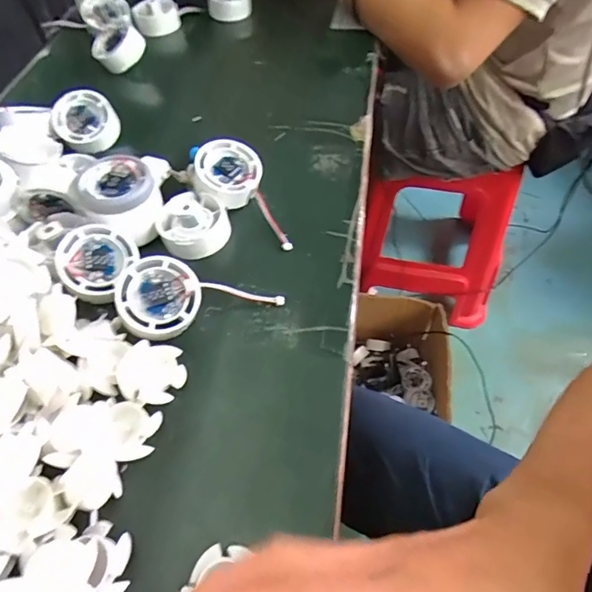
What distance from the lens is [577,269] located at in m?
1.278

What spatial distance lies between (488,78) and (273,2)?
337 mm

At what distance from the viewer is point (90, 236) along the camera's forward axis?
34.5cm

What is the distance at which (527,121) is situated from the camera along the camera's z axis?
750 millimetres

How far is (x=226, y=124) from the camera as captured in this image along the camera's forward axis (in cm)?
50.1

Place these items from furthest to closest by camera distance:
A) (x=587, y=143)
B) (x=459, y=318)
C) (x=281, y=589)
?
(x=459, y=318) → (x=587, y=143) → (x=281, y=589)

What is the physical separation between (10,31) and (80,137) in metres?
0.211

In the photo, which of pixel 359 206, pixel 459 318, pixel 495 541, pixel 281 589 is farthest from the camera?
pixel 459 318

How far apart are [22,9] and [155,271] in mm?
440

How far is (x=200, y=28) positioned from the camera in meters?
0.632

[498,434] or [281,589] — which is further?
[498,434]

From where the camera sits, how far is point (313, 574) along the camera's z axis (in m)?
0.171

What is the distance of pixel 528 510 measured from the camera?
207 millimetres

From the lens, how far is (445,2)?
535 mm

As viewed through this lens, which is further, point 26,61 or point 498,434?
point 498,434

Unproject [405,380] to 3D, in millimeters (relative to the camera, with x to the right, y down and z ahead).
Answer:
(220, 170, 944)

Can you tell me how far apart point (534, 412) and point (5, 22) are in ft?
3.957

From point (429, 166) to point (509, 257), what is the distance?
0.671m

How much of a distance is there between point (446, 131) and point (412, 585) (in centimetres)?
74.4

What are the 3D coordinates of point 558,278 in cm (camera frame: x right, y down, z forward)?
(70.7, -4.7, 126.7)

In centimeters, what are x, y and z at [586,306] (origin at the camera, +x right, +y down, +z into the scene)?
(75.9, 2.8, 122.7)

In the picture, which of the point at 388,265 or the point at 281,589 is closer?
the point at 281,589

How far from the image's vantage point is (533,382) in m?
1.137
